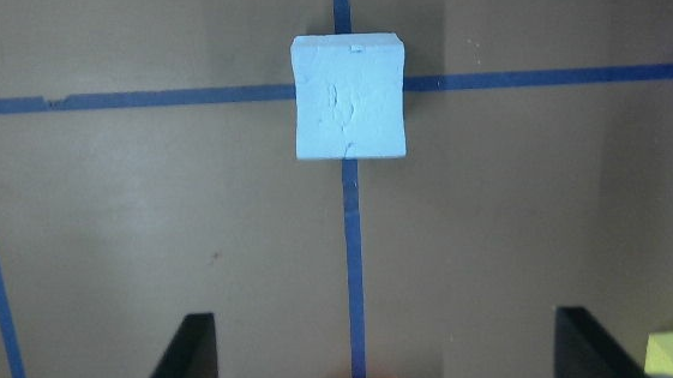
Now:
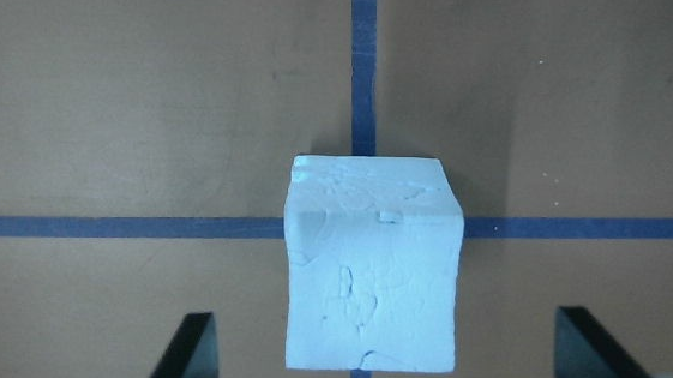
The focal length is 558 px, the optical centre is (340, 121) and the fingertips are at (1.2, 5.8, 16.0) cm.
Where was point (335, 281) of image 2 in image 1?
[325, 94]
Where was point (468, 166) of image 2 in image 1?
[416, 38]
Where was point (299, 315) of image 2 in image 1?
[303, 119]
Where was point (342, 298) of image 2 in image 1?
[330, 106]
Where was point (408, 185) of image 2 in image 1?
[371, 39]
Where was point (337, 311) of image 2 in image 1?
[328, 116]
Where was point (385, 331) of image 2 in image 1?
[360, 129]
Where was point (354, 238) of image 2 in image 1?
[336, 63]
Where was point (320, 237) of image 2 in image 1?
[314, 63]
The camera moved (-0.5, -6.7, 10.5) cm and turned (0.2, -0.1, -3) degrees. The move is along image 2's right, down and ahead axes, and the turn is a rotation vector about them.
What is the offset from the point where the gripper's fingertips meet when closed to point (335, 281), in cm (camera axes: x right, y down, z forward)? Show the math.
Match in image 1: (325, 94)
Lens distortion: small
Without the rotation = (325, 94) rotated by (-0.2, 0.1, 3) degrees = (327, 95)
Shift in y = 95 - 281 = -186 px
Pixels from centre = 95 - 121 = -26 px
Depth = (focal length × move down - pixels from centre × move ahead) / shift = (558 × (-6.7) - (-26) × 10.5) / (-186) = (-3738.6 - (-273)) / (-186) = -3465.6 / (-186) = 18.6 cm
Right of the camera = (x - centre x) × depth / focal length = (335 - 340) × 18.6 / 558 = -0.2 cm
Down from the camera = (y - centre y) × depth / focal length = (281 - 121) × 18.6 / 558 = 5.3 cm
Offset = (right, down, depth) - fingertips = (-0.2, 5.3, 18.6) - (1.2, 5.8, 16.0) = (-1.4, -0.5, 2.6) cm
Would closing now pinch that exact spot? no
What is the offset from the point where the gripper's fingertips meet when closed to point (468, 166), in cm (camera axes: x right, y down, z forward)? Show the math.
Match in image 1: (416, 38)
Lens distortion: small
Without the rotation = (416, 38) rotated by (-0.2, 0.1, 3) degrees = (421, 44)
Shift in y = 44 - 166 = -122 px
Pixels from centre = 44 - 121 = -77 px
Depth = (focal length × move down - pixels from centre × move ahead) / shift = (558 × (-6.7) - (-77) × 10.5) / (-122) = (-3738.6 - (-808.5)) / (-122) = -2930.1 / (-122) = 24.0 cm
Right of the camera = (x - centre x) × depth / focal length = (468 - 340) × 24.0 / 558 = 5.5 cm
Down from the camera = (y - centre y) × depth / focal length = (166 - 121) × 24.0 / 558 = 1.9 cm
Offset = (right, down, depth) - fingertips = (5.5, 1.9, 24.0) - (1.2, 5.8, 16.0) = (4.3, -3.9, 8.0) cm
Would closing now pinch that exact spot? no
